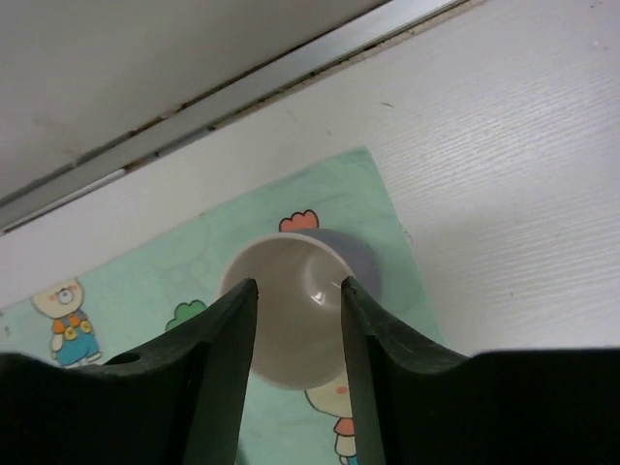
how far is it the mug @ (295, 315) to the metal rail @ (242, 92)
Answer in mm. roughly 183 mm
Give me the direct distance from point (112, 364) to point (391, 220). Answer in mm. Best guess: 227 mm.
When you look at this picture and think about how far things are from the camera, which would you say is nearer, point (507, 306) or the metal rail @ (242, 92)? Point (507, 306) is closest.
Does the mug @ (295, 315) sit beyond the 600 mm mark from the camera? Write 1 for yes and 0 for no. 0
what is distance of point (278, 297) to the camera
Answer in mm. 242 mm from the camera.
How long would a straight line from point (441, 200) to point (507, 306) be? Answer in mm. Best guess: 83 mm.
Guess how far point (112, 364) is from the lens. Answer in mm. Point (112, 364) sits about 69 mm away.
